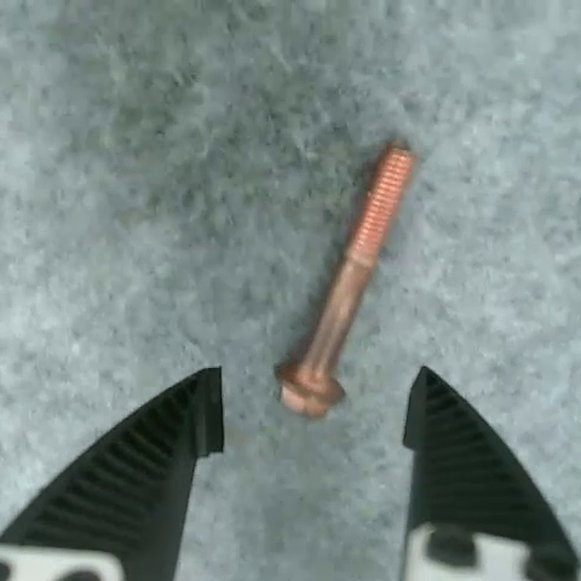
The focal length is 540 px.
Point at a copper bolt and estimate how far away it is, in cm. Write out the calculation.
Position in the image: (344, 287)
Opposite edges: (299, 413), (382, 151)
Size in pixels = sqrt((382 - 299)^2 + (413 - 151)^2) = 275 px
Real size: about 7.4 cm
Depth = focal length * real size / size in pixels = 540 * 7.4 / 275 = 14.5 cm
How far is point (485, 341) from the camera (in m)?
0.161
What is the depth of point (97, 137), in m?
0.144
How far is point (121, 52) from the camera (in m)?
0.137
